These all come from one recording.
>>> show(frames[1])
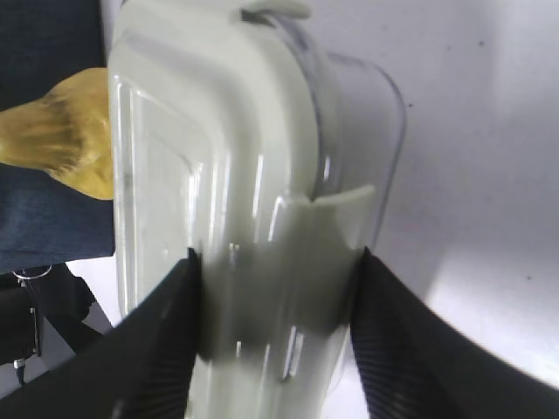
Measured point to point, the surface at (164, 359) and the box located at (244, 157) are 4 cm apart.
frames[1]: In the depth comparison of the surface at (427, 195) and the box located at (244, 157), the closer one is the box located at (244, 157).
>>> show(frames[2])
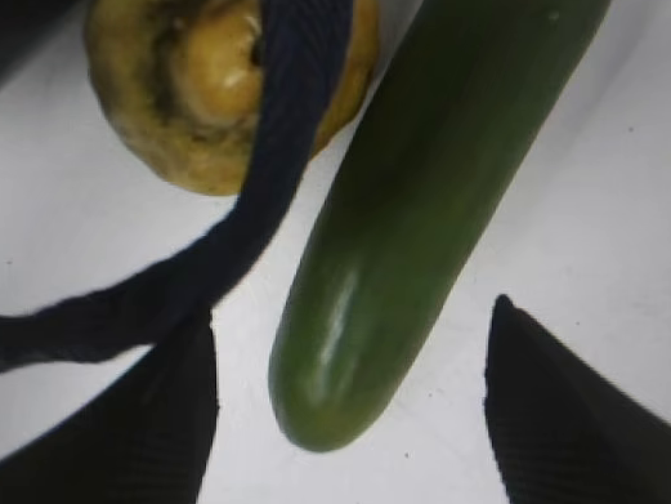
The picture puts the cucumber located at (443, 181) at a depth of 16 cm.
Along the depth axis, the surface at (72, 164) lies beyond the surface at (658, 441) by 14 cm.
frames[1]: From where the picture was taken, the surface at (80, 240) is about 36 cm away.
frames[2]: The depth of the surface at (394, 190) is 16 cm.
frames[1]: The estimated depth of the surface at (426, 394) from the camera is 7 cm.
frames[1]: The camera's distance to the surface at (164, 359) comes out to 8 cm.
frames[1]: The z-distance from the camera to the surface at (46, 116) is 22 cm.
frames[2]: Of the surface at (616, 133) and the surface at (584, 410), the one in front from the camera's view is the surface at (584, 410).
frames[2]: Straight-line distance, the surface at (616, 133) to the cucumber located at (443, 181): 7 cm.
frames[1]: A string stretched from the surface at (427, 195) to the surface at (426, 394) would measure 8 cm.
